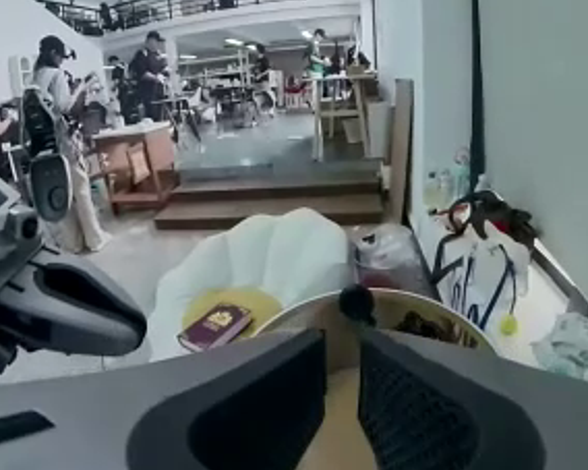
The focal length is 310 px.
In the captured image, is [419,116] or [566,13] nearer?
[566,13]

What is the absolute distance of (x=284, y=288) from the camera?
1.293 metres

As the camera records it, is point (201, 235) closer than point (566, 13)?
No

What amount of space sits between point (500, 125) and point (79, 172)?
2.636 metres

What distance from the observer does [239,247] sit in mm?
1487

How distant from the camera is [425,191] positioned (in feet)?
4.732

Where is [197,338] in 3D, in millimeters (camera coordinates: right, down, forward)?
(-335, 361, 1089)

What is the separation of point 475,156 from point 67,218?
277.4 cm

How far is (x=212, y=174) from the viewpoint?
302.9 cm

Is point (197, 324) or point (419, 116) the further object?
point (419, 116)

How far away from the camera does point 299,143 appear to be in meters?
3.546

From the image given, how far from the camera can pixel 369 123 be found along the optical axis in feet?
8.428

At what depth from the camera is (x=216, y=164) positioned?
323.9cm

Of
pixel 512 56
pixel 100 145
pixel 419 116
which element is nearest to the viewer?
pixel 512 56

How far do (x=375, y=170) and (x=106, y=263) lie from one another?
2.234 m

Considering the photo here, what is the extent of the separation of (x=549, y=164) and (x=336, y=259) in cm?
76.0

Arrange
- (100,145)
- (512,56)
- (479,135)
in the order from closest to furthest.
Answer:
(512,56), (479,135), (100,145)

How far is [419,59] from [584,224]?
1094 millimetres

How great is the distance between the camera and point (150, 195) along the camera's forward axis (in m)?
2.871

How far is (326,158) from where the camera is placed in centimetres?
301.0

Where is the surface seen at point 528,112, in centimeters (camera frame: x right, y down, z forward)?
(76.3, -38.1, 79.7)

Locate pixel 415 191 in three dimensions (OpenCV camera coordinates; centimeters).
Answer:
(72.0, -24.9, 176.5)

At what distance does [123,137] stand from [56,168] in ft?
2.661
